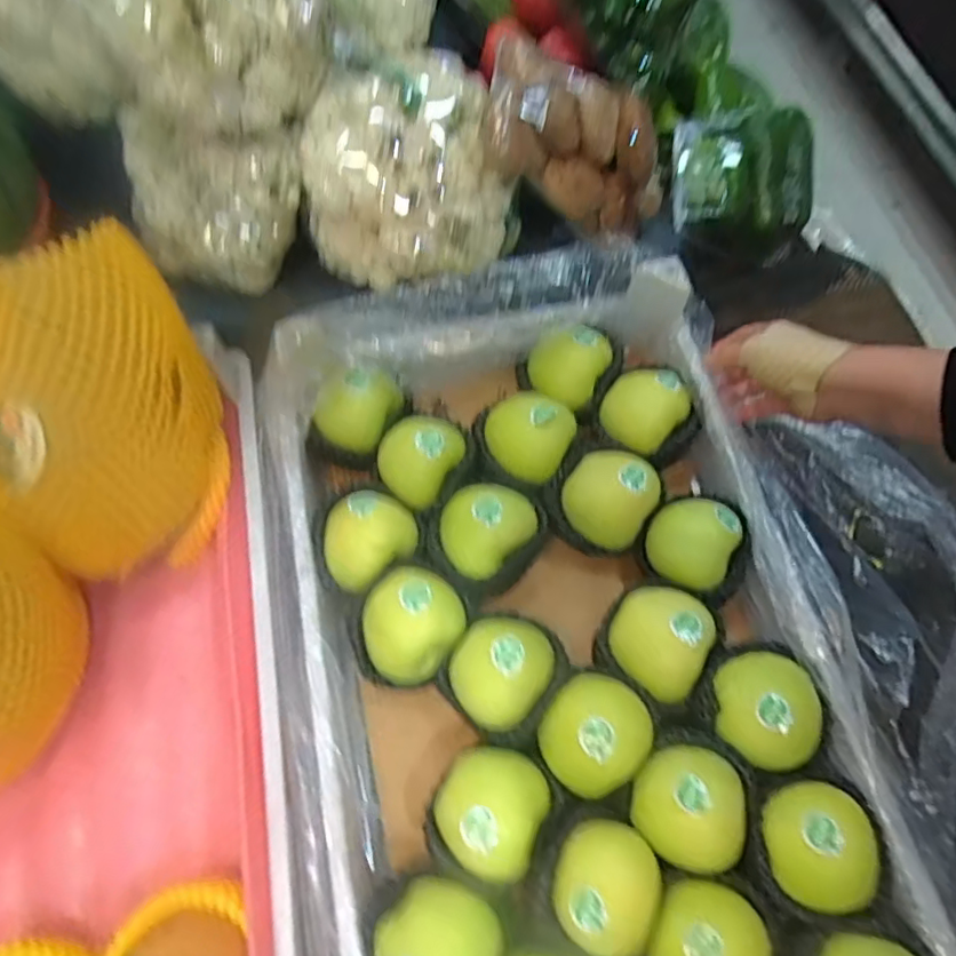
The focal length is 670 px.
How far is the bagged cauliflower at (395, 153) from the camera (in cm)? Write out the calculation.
Endpoints: (410, 52), (410, 280)
True span ≈ 19.4 cm
Apparent span = 280 - 52 = 228 px
Depth = focal length · true span / apparent span = 670 · 19.4 / 228 = 57.0 cm
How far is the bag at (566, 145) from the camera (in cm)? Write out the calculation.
Endpoints: (509, 30), (634, 231)
True span ≈ 20.1 cm
Apparent span = √((634 - 509)² + (231 - 30)²) = 237 px
Depth = focal length · true span / apparent span = 670 · 20.1 / 237 = 56.8 cm
